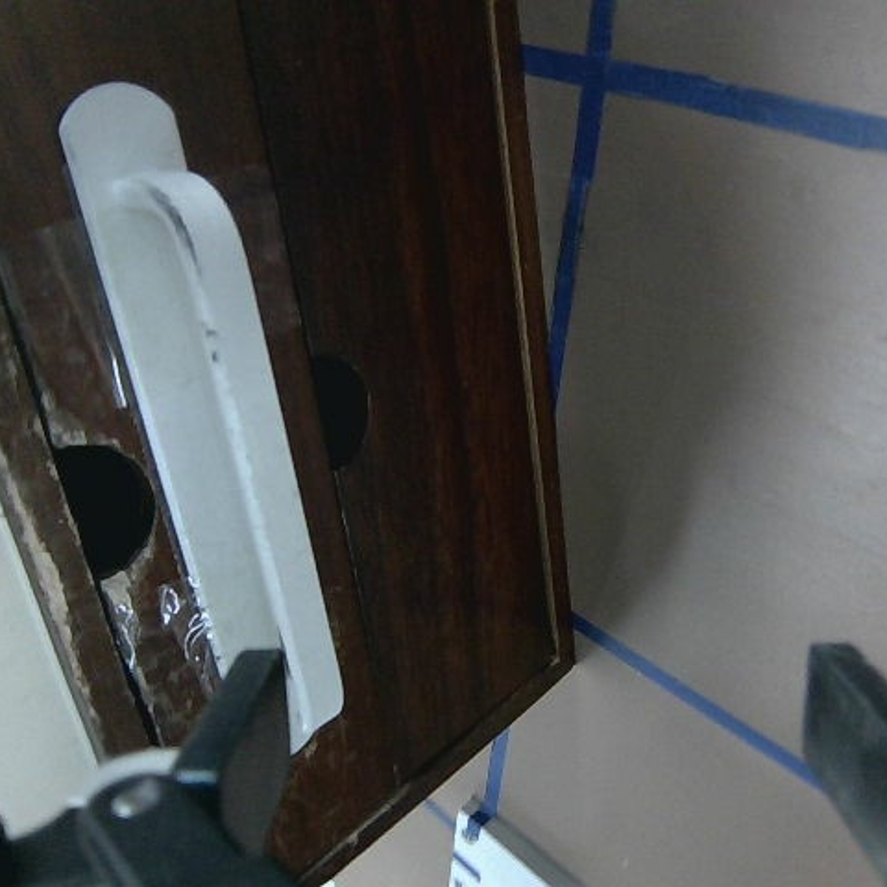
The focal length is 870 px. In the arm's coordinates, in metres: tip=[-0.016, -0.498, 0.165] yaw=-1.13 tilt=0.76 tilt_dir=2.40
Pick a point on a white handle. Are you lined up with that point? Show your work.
White handle: at (165, 241)
Going straight down, the gripper lands at: (879, 382)
Gap right in the image: about -0.110 m
Gap up in the image: about 0.060 m
Image right, in the arm's axes = (cos(yaw), sin(yaw)) = (cos(-1.13), sin(-1.13)) = (0.427, -0.904)
Image up, in the arm's axes = (-sin(yaw), cos(yaw)) = (0.904, 0.427)
Move = gap right * image right + gap up * image up = -0.110 * (0.427, -0.904) + 0.060 * (0.904, 0.427) = (0.007, 0.125) m
Goal = tip + move = (-0.016, -0.498) + (0.007, 0.125) = (-0.009, -0.373) m
Length of the move = sqrt(0.007^2 + 0.125^2) = 0.125 m
Lined up (within 0.02 m)? 0.125 >= 0.02, so no
